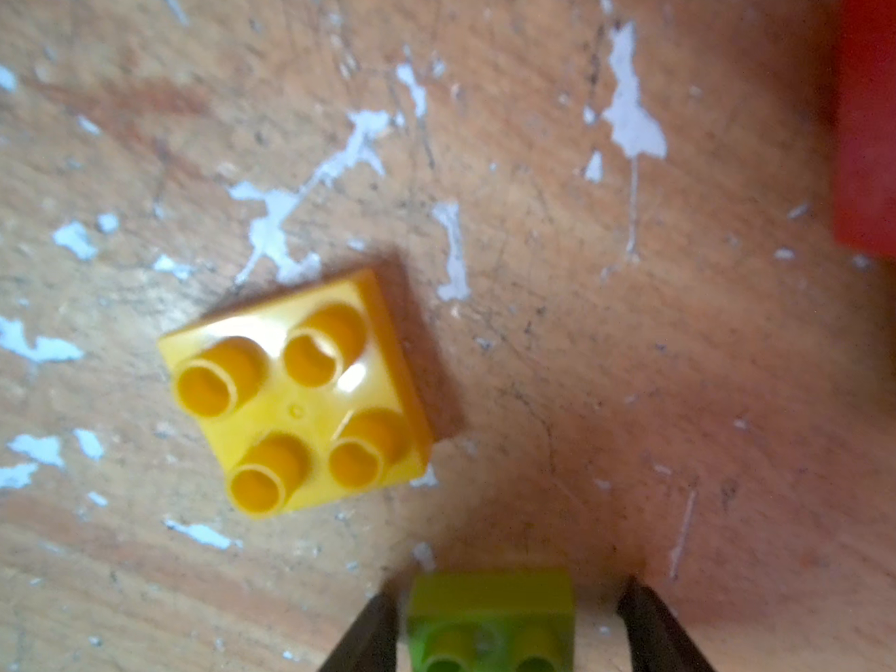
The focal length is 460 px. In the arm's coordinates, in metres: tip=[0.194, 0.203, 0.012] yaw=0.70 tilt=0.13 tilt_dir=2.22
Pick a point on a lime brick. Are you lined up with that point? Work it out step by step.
Lime brick: at (493, 662)
Spot straight below the gripper: (515, 615)
Error right in the image: about -0.004 m
Error up in the image: about -0.002 m
Image right, in the arm's axes = (cos(yaw), sin(yaw)) = (cos(0.70), sin(0.70)) = (0.765, 0.644)
Image up, in the arm's axes = (-sin(yaw), cos(yaw)) = (-0.644, 0.765)
Move = error right * image right + error up * image up = -0.004 * (0.765, 0.644) + (-0.002) * (-0.644, 0.765) = (-0.002, -0.004) m
Target = tip + move = (0.194, 0.203) + (-0.002, -0.004) = (0.192, 0.199) m
Length of the move = sqrt((-0.002)^2 + (-0.004)^2) = 0.004 m
Lined up (within 0.02 m)? 0.004 < 0.02, so yes
